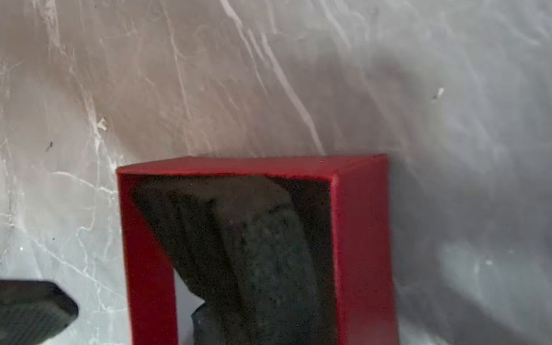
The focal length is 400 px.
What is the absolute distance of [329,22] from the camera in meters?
0.115

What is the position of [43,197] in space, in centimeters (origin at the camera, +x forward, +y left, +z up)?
(23.7, 13.5, -1.2)

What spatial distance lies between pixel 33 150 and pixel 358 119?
0.207 meters

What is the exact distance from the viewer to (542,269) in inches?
3.73

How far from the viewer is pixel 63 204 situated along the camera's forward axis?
224 millimetres

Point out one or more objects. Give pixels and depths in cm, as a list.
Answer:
- box [364,275]: 9.9 cm

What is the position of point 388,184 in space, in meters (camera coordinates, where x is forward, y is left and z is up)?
(0.113, -0.032, -0.002)

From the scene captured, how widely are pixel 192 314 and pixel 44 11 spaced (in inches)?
6.69

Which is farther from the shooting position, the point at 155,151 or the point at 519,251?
the point at 155,151

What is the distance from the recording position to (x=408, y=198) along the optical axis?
0.110 meters

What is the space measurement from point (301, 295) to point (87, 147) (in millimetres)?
157

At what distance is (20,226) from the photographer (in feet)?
0.857

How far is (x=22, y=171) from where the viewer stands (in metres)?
0.249

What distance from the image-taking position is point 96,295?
0.708ft

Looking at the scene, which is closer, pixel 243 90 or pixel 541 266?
pixel 541 266

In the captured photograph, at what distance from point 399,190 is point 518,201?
2.8 centimetres

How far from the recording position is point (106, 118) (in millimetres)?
189

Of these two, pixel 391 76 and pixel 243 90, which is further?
pixel 243 90
